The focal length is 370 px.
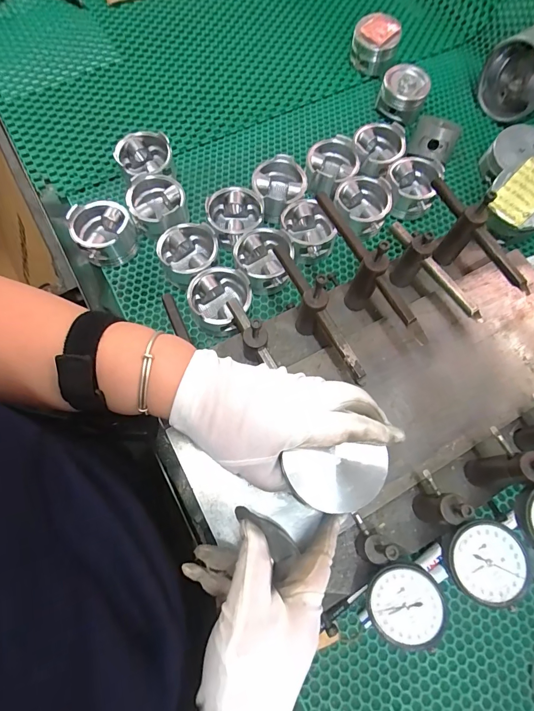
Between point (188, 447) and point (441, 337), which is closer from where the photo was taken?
point (188, 447)

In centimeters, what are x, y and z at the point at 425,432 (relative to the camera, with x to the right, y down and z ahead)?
(14.5, 7.1, 34.3)

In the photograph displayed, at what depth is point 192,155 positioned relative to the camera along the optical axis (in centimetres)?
61.3

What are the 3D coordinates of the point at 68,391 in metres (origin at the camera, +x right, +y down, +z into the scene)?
(-0.136, 0.025, 0.256)

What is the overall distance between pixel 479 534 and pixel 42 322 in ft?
1.12

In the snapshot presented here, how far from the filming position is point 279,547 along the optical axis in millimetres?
287

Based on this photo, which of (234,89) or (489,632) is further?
(234,89)

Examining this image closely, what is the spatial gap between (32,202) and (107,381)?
635 mm

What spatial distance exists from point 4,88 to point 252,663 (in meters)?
0.88

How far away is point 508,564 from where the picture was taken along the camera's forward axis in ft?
0.87

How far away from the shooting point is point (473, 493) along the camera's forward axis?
33.3cm

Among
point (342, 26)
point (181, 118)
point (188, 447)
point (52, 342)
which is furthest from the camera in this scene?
point (342, 26)

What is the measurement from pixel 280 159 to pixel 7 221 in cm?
100.3

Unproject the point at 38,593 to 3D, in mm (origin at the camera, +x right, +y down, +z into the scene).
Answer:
(-101, 105, 165)

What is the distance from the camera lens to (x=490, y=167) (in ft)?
1.99

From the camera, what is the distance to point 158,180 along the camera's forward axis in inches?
21.29

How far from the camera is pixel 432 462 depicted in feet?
1.10

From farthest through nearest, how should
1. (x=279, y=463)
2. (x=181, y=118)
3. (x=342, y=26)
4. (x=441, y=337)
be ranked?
(x=342, y=26)
(x=181, y=118)
(x=441, y=337)
(x=279, y=463)

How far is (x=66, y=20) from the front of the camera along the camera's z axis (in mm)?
709

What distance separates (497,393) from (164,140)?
55.7 cm

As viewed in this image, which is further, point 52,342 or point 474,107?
point 474,107

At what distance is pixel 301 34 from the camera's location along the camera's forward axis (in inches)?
28.61

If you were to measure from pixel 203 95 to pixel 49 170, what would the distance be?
294 millimetres
